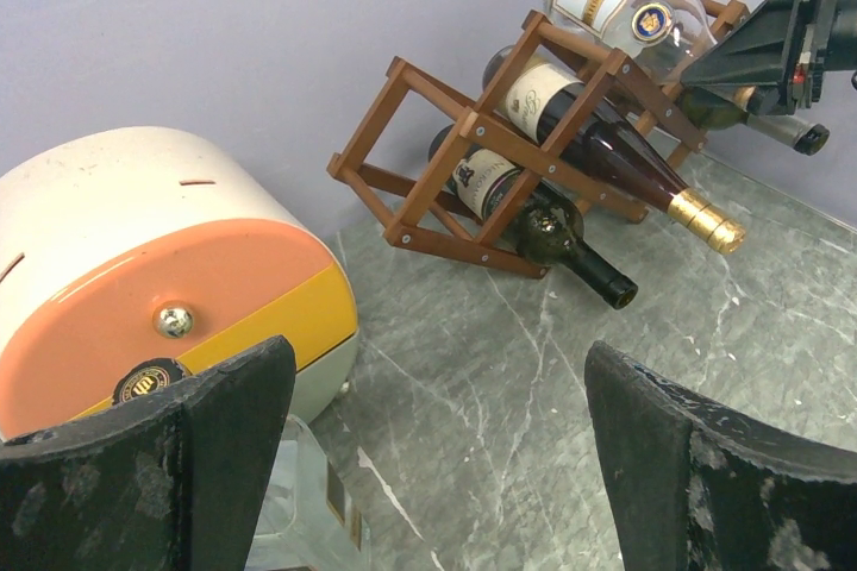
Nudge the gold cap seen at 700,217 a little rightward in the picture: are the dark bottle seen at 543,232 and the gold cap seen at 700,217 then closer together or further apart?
further apart
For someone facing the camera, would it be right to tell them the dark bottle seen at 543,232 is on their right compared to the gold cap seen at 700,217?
yes
